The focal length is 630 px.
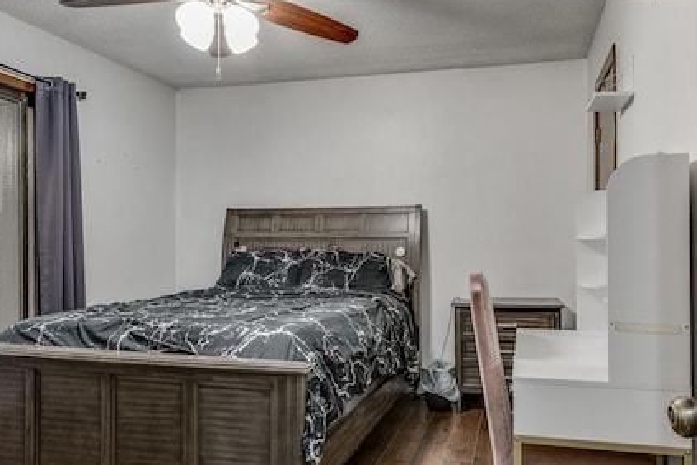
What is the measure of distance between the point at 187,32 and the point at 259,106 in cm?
239

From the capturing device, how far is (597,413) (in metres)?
1.71

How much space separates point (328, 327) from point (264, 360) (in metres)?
0.53

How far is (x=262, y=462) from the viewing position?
212 cm

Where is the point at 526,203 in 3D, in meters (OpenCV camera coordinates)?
(1.31, -0.21, 4.74)

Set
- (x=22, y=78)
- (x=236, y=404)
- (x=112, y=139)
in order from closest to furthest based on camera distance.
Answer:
(x=236, y=404)
(x=22, y=78)
(x=112, y=139)

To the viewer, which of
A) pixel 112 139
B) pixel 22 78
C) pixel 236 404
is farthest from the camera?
pixel 112 139

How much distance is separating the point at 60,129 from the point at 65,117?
3.9 inches

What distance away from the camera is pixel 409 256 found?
472 centimetres

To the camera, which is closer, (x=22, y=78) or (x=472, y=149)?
(x=22, y=78)

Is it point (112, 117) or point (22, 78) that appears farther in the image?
point (112, 117)

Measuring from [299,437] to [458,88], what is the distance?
3461mm

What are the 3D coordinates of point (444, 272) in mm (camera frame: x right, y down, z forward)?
(733, 315, 4864)

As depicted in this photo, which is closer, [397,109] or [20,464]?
[20,464]

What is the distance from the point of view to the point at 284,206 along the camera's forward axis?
5185mm

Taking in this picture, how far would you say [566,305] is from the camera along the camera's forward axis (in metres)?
4.51

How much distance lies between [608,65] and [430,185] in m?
1.69

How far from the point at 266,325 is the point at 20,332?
1.04m

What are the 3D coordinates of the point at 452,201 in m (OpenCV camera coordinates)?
(0.79, -0.23, 4.87)

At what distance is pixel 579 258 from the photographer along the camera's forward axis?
311 cm

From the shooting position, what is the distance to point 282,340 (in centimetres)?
229

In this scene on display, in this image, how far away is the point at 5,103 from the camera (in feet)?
12.5

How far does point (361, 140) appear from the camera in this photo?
5049mm
